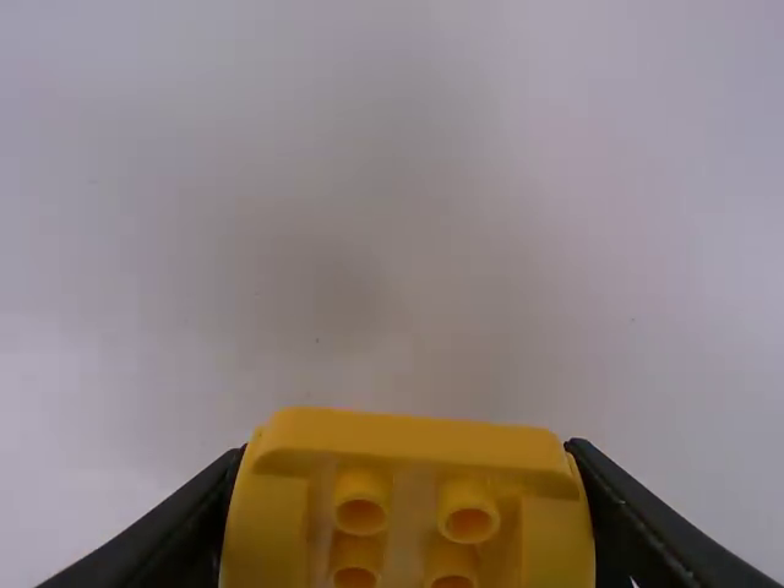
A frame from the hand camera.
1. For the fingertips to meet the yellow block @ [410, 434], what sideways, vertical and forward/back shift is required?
0.001m to the right, 0.017m up, 0.008m back
